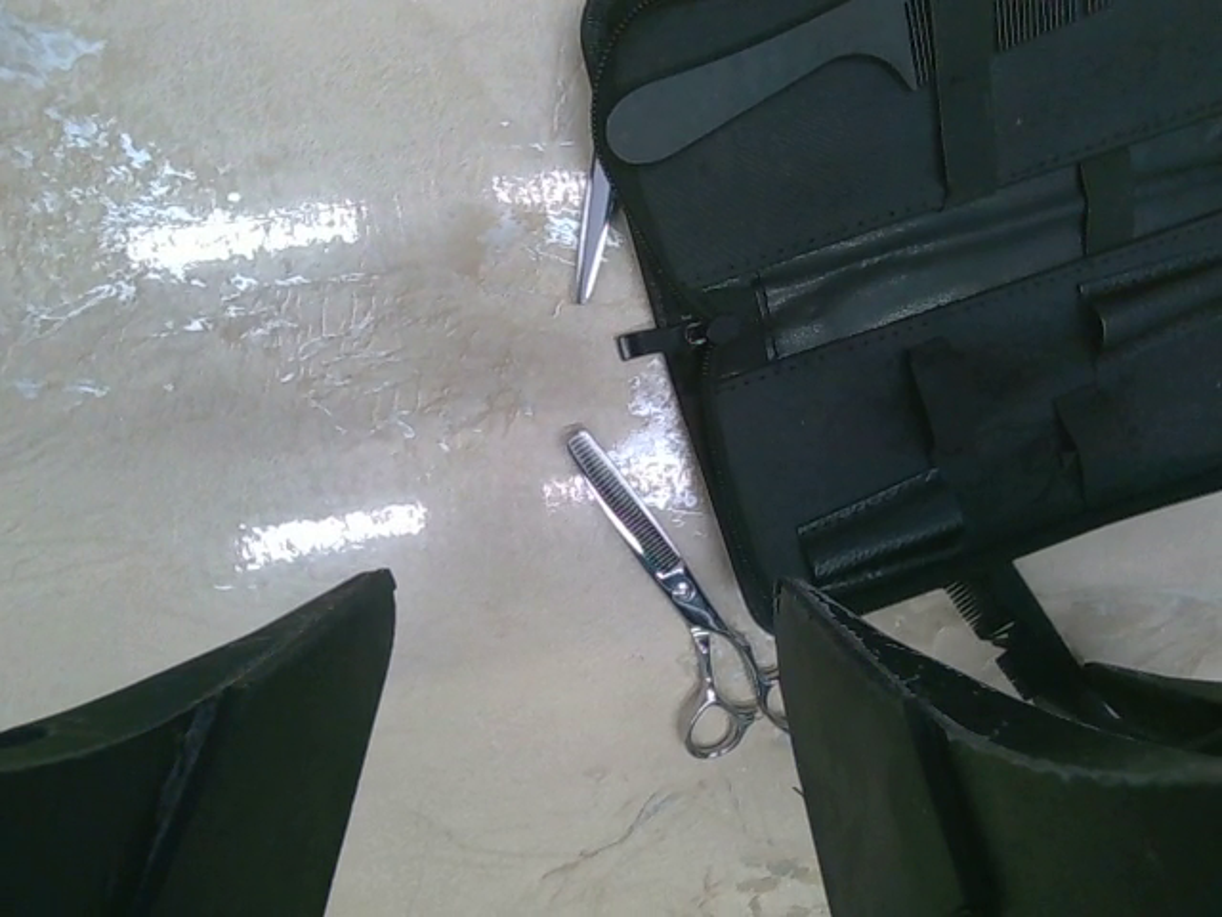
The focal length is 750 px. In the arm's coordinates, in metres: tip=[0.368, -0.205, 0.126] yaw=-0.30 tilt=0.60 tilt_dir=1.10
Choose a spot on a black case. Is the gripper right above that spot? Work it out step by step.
Black case: at (936, 295)
Going straight down, the gripper lands at: (555, 455)
Gap right in the image ~ 0.126 m
Gap up in the image ~ 0.055 m
Image right, in the arm's axes = (cos(yaw), sin(yaw)) = (cos(-0.30), sin(-0.30)) = (0.955, -0.296)
Image up, in the arm's axes = (-sin(yaw), cos(yaw)) = (0.296, 0.955)
Move = gap right * image right + gap up * image up = 0.126 * (0.955, -0.296) + 0.055 * (0.296, 0.955) = (0.137, 0.015) m
New position = tip + move = (0.368, -0.205) + (0.137, 0.015) = (0.505, -0.190) m
Length of the move = sqrt(0.137**2 + 0.015**2) = 0.138 m
Lined up (within 0.02 m)? 0.138 >= 0.02, so no
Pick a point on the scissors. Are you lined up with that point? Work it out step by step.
Scissors: at (621, 505)
Going straight down, the gripper lands at: (555, 455)
Gap right in the image ~ 0.023 m
Gap up in the image ~ -0.018 m
Image right, in the arm's axes = (cos(yaw), sin(yaw)) = (cos(-0.30), sin(-0.30)) = (0.955, -0.296)
Image up, in the arm's axes = (-sin(yaw), cos(yaw)) = (0.296, 0.955)
Move = gap right * image right + gap up * image up = 0.023 * (0.955, -0.296) + (-0.018) * (0.296, 0.955) = (0.017, -0.024) m
New position = tip + move = (0.368, -0.205) + (0.017, -0.024) = (0.385, -0.229) m
Length of the move = sqrt(0.017**2 + (-0.024)**2) = 0.029 m
Lined up (within 0.02 m)? 0.029 >= 0.02, so no
